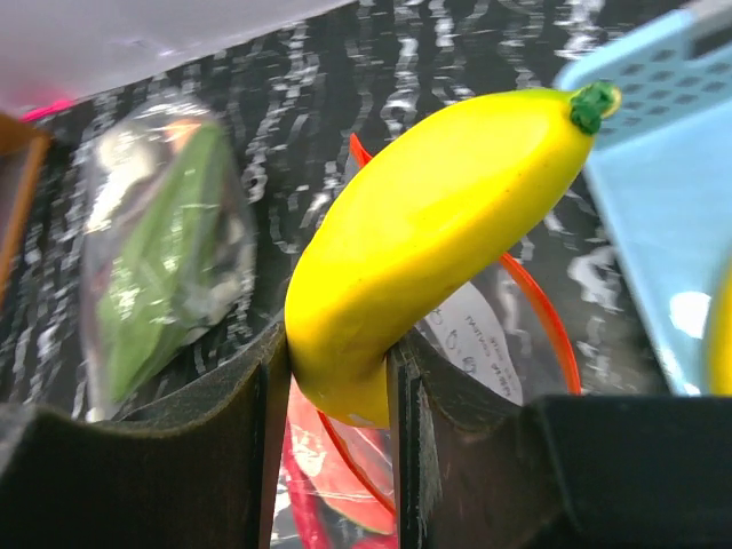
> How far is the spot at pixel (x=170, y=232) from where the picture was taken in cm?
36.6
> Camera distance of the spot at pixel (x=644, y=45) in cm?
22.0
> What distance separates the spot at pixel (x=33, y=65) from the camera in cm?
61.5
> Measure how far the spot at pixel (x=264, y=30) and the spot at pixel (x=33, y=65) are from each other. Report lengths in cm.
37.0
